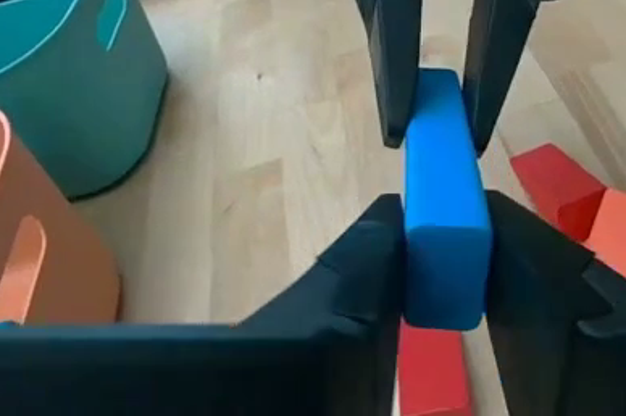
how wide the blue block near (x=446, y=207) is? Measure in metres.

0.014

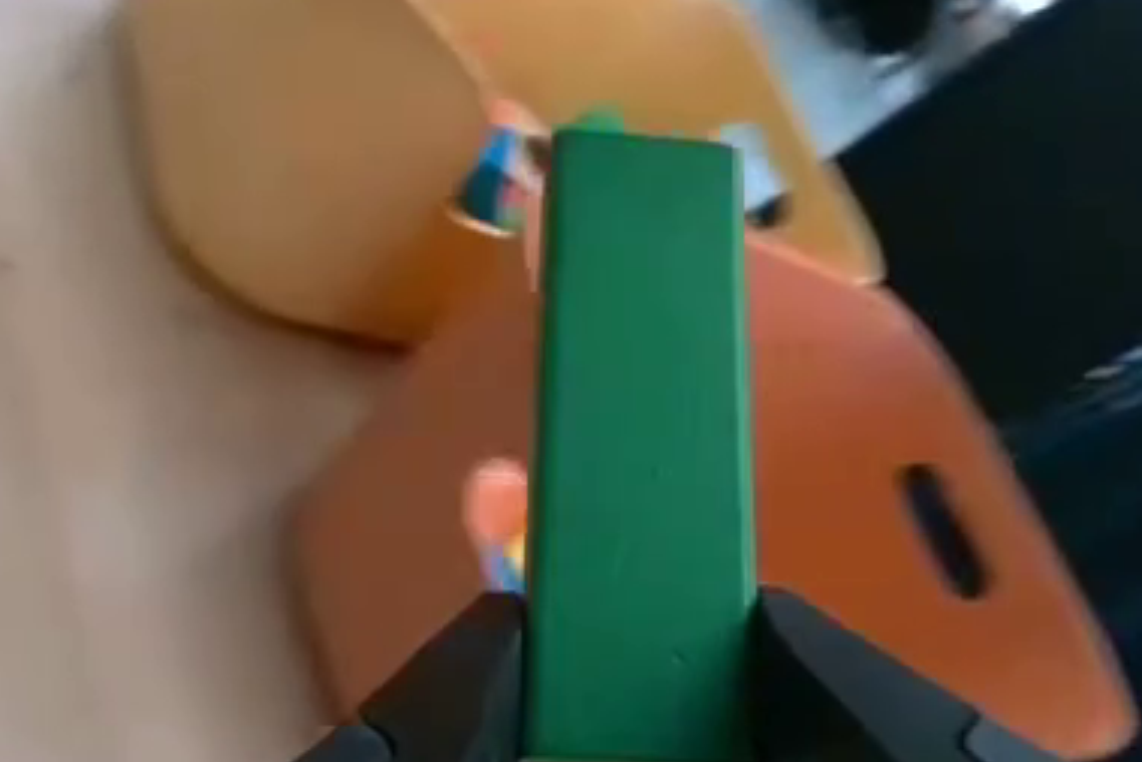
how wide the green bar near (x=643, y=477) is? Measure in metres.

0.024

